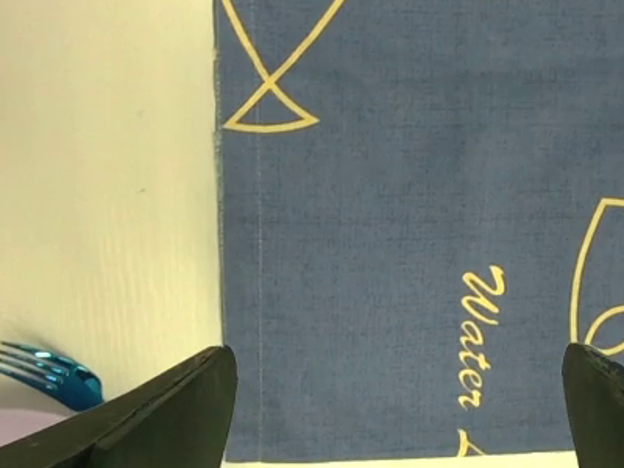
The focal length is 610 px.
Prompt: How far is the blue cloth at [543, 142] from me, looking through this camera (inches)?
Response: 13.4

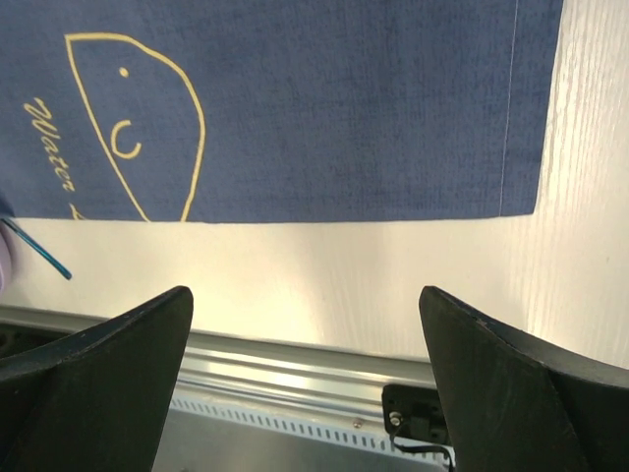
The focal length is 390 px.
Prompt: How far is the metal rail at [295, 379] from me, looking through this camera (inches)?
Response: 16.4

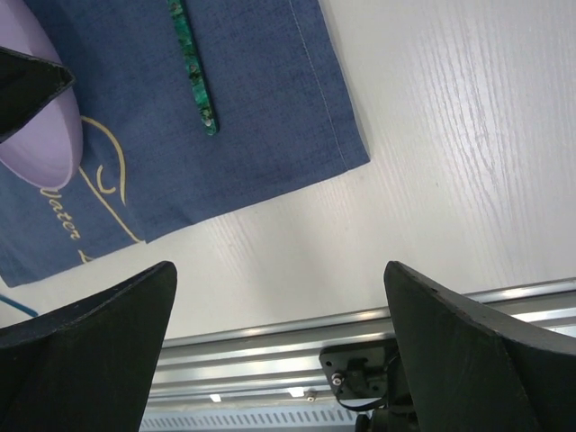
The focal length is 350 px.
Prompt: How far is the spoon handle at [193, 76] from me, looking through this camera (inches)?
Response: 11.7

